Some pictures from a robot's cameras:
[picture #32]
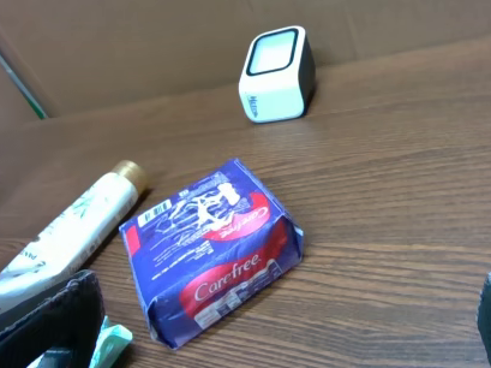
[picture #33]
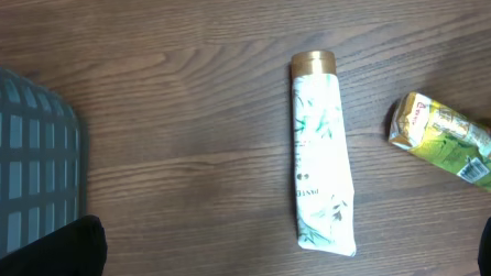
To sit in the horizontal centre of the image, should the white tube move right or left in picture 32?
right
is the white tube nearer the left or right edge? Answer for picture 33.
right
